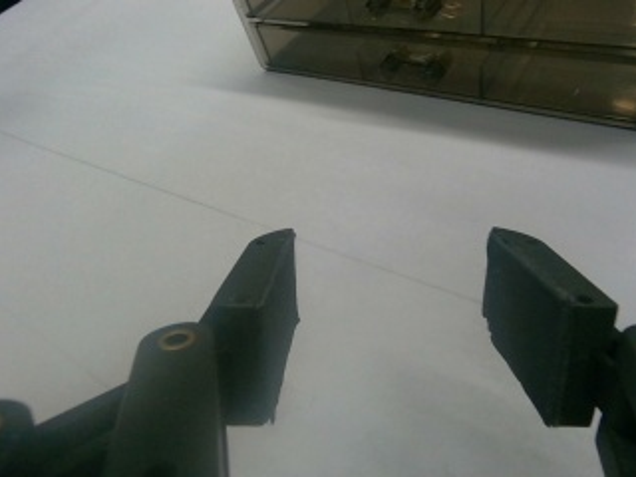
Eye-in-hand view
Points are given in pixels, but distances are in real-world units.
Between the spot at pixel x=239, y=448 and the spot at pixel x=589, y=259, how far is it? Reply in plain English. Close to 14.3 centimeters.
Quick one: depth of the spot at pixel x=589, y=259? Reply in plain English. Looks like 15.2 centimeters.
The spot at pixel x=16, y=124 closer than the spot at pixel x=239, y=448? No.
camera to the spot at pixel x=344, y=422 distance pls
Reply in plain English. 14.5 centimeters, roughly.
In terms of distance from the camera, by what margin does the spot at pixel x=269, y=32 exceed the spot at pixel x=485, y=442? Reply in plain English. My estimate is 13.8 centimeters.
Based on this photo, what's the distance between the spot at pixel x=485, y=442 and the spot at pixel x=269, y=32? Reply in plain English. My estimate is 24.8 centimeters.
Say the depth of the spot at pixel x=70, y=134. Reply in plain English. 32.2 centimeters or so.
